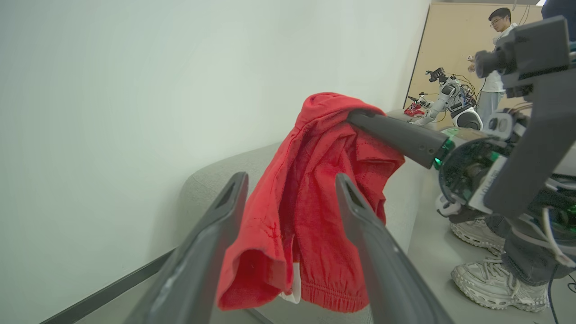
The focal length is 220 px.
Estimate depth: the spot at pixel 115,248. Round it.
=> The camera is 53 centimeters from the spot at pixel 115,248.
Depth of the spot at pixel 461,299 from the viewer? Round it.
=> 65 centimeters, roughly.
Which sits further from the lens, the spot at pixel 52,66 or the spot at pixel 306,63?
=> The spot at pixel 306,63 is the more distant one.
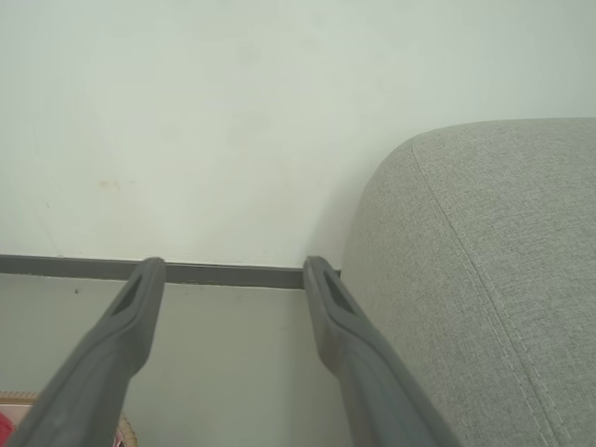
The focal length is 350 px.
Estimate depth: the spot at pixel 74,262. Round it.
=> The camera is 61 centimeters from the spot at pixel 74,262.
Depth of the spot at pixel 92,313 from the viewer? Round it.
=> 56 centimeters, roughly.
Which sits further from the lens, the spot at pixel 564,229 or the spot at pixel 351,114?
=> The spot at pixel 351,114 is the more distant one.
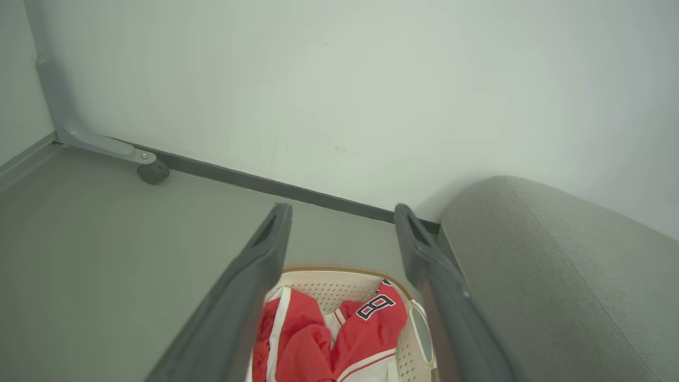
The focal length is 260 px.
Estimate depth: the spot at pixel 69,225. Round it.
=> The camera is 48 centimeters from the spot at pixel 69,225.
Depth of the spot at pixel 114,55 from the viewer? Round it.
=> 49 centimeters, roughly.
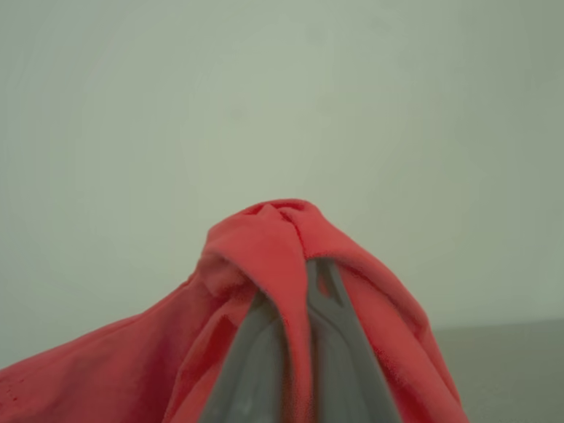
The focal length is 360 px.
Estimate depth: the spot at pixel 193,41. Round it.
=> The camera is 43 centimeters from the spot at pixel 193,41.
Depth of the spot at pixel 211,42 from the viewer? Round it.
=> 43 centimeters, roughly.
